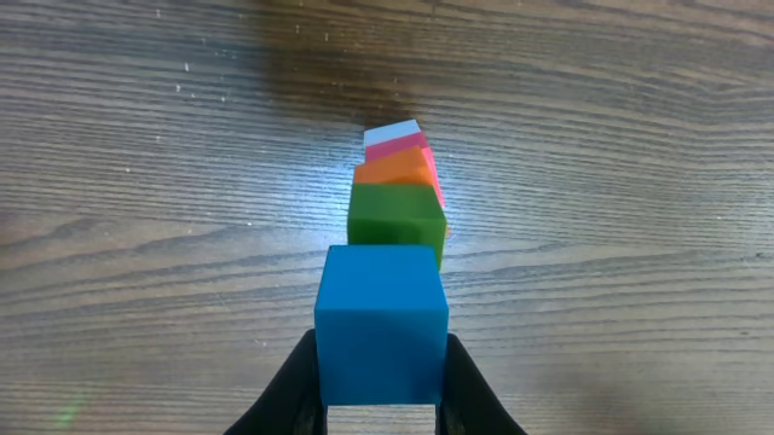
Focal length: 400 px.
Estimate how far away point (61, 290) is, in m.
0.223
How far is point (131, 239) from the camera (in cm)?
21.2
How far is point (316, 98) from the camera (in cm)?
18.6
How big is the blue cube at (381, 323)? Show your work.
Physical size ≈ 3.4 cm
Edge pixels: (381, 245), (381, 404)
Size in the image = 404 − 245 = 159 px
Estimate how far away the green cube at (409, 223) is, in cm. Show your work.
Physical size ≈ 2.6 cm
Edge pixels: (349, 215), (445, 229)
Size in the image = √((445 − 349)² + (229 − 215)²) = 97 px
Distance from the camera = focal length × physical size / size in the image = 400 × 2.6 / 97 = 10.7 cm
